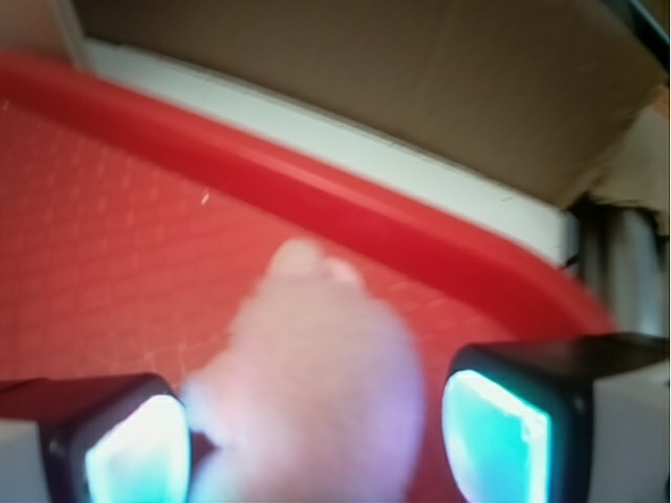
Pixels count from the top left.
distance from the surface at column 43, row 72 to the surface at column 361, row 230 is roughly 128mm
From the lens, the surface at column 209, row 232 is about 109mm away.
The estimated depth of the surface at column 221, row 201 from the camera is 114mm.
Seen from the camera, the surface at column 185, row 75 lies at a depth of 153mm.
The depth gap between the surface at column 89, row 346 and the farther surface at column 264, row 236 is 21mm.
